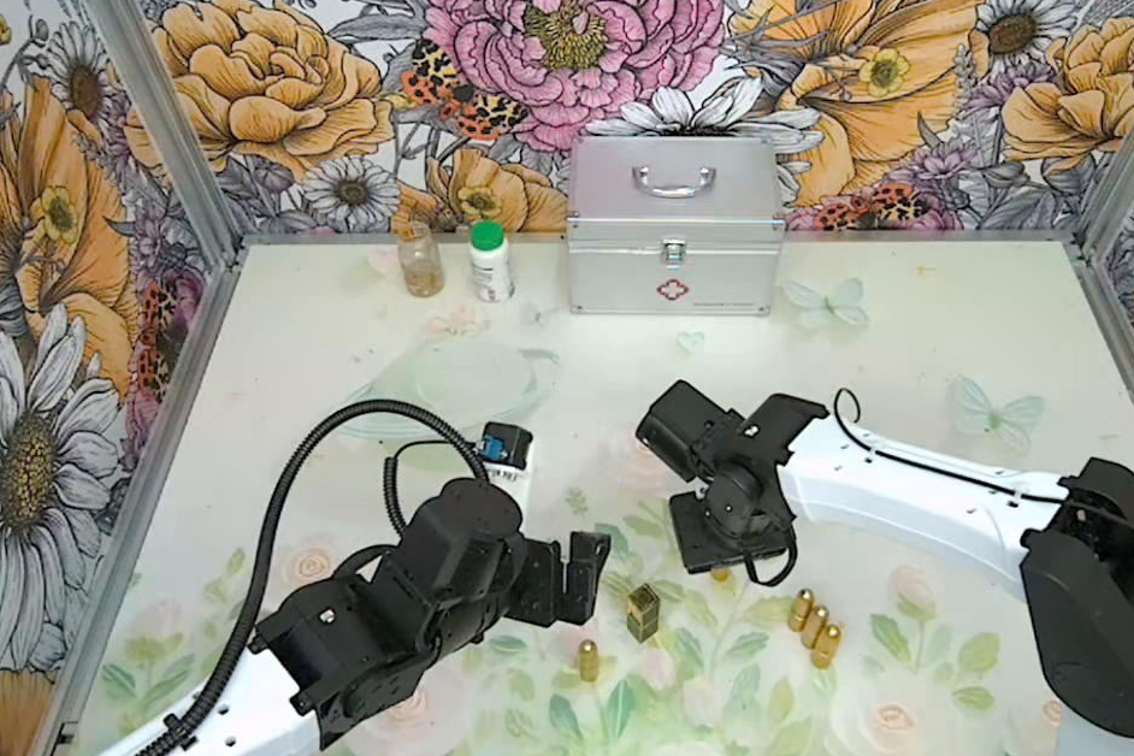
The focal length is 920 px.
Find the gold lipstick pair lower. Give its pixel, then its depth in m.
(821, 641), 0.847 m
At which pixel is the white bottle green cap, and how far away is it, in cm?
(489, 254), 111.9 cm
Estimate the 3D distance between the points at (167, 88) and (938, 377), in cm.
97.6
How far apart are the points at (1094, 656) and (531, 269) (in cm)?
86.4
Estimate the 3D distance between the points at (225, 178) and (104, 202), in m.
0.218
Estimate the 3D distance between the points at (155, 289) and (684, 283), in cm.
64.1
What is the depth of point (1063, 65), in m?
1.078
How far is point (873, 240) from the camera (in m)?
1.291
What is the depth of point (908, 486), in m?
0.562
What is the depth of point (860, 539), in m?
0.965
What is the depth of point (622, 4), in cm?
101.3
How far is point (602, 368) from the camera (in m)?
1.117
